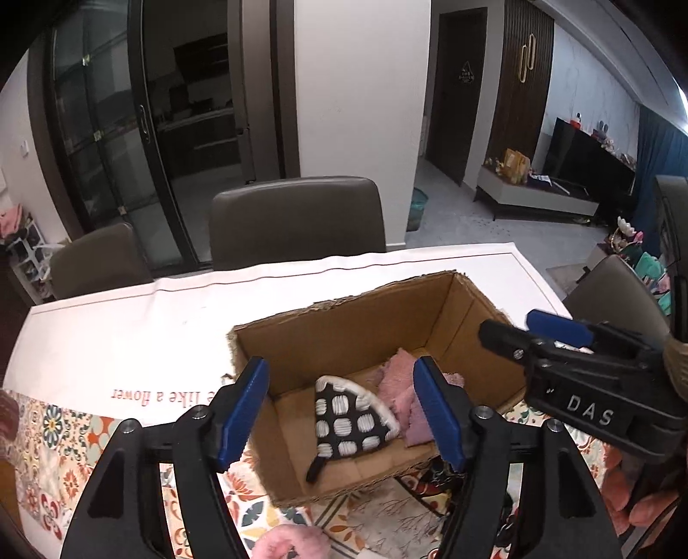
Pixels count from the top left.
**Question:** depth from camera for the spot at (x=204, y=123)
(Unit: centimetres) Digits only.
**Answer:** 222.0

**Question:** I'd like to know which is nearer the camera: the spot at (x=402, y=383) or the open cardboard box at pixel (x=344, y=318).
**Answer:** open cardboard box at pixel (x=344, y=318)

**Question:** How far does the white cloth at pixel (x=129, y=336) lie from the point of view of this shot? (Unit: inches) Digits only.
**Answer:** 14.3

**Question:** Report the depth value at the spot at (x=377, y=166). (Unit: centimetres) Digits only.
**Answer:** 119.8

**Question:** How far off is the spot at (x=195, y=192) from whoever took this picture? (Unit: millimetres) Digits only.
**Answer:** 2390

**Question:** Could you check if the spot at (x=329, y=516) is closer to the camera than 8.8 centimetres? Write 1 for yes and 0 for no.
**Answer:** 0

